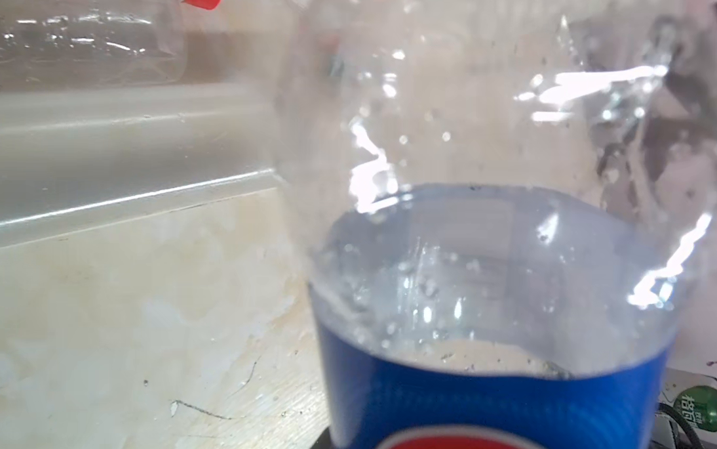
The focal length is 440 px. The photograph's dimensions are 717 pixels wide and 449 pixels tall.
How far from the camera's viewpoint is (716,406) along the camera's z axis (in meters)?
0.48

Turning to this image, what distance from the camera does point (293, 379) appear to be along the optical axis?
1.064ft

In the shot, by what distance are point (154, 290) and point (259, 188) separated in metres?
0.08

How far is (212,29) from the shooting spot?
300 mm

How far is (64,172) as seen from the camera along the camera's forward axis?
0.27m

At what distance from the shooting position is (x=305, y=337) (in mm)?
328

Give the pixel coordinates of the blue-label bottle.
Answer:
(490, 234)

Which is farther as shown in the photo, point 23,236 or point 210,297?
point 210,297

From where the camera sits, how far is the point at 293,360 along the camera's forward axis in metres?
0.32

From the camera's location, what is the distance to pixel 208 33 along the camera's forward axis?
29.9cm

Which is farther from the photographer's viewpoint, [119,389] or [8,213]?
[119,389]

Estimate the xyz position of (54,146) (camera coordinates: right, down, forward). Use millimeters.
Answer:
(-144, -37, 263)

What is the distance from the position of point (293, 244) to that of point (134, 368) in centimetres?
10.4

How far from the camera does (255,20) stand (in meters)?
0.31

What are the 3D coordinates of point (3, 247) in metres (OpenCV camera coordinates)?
(-0.157, 0.009, 0.254)

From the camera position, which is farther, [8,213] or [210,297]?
[210,297]

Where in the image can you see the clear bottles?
(6, 43)

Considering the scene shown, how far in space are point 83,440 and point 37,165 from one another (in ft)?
0.42
